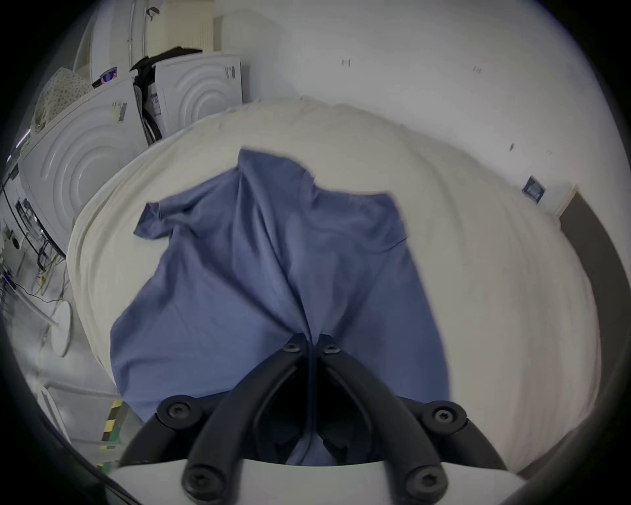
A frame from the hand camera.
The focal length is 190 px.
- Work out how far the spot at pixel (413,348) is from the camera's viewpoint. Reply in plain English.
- The distance from the camera to the spot at pixel (413,348) is 13.8 cm.
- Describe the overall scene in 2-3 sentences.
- A black gripper at the bottom of the view is closed on a blue short-sleeved garment spread on a cream fabric-covered surface. White panels with rounded embossed patterns, cables and floor equipment are visible on the left. A plain white wall is behind, with a small dark square item on the right.
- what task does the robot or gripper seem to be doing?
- It seems to be handling a garment, maybe to fold or flatten it.
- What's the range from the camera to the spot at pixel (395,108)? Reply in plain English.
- The estimated depth of the spot at pixel (395,108) from the camera is 71.5 cm.
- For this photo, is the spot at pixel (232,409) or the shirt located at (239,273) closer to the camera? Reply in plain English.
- Between the spot at pixel (232,409) and the shirt located at (239,273), the lens is nearest to the spot at pixel (232,409).
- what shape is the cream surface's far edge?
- Curved, rounded arc
